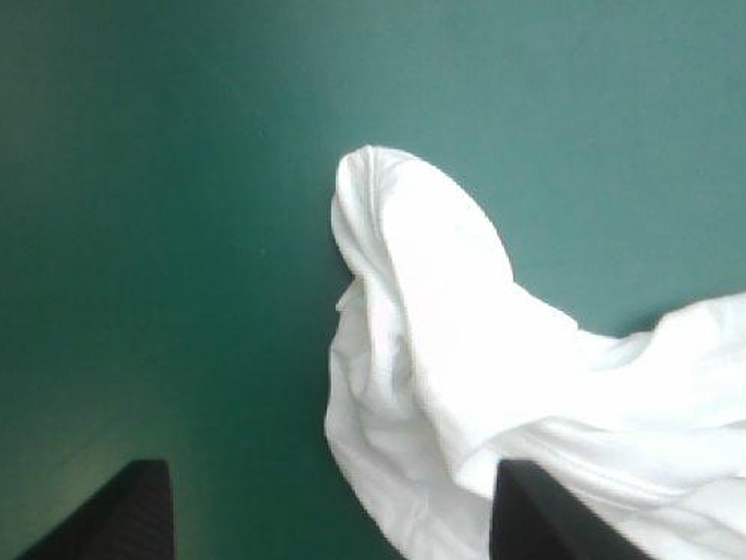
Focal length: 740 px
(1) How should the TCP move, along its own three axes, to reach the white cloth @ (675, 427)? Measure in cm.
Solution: Measured from the fingertips in the end effector's frame, the white cloth @ (675, 427) lies 12 cm to the right, 6 cm down and 13 cm forward.
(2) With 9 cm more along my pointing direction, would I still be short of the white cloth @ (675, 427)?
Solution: yes
